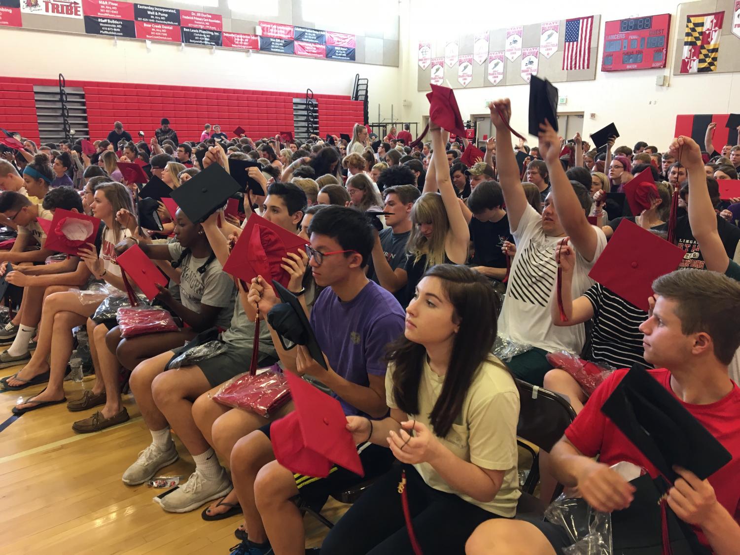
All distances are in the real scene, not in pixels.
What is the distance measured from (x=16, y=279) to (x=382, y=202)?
2862mm

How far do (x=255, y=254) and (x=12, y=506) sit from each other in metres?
1.88

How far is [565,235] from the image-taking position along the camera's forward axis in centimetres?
262

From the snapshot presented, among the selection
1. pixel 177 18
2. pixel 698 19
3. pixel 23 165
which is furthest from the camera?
pixel 177 18

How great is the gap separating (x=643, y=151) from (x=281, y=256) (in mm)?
8074

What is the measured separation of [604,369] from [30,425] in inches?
136

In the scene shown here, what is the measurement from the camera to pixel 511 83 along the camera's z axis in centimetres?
1702

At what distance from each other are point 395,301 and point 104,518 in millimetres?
1820

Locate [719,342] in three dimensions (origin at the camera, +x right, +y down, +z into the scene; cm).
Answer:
(90, 17, 134)

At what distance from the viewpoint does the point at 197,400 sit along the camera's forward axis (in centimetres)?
256

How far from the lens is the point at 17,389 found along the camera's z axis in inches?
150

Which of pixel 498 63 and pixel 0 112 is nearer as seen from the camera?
pixel 0 112

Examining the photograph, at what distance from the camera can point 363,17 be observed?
62.8 feet

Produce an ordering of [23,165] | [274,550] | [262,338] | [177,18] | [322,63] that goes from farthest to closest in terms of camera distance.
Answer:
[322,63]
[177,18]
[23,165]
[262,338]
[274,550]

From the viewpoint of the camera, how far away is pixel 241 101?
16719 mm

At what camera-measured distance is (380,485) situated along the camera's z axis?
1.80 meters

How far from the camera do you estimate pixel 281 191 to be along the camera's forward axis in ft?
9.91

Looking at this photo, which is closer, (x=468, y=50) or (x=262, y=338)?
(x=262, y=338)

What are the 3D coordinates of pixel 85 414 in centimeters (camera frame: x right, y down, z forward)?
(-193, 93, 351)

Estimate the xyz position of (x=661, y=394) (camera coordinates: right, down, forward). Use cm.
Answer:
(60, 24, 107)

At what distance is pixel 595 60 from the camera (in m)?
14.8

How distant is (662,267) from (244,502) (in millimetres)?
1894

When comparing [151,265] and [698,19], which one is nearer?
[151,265]
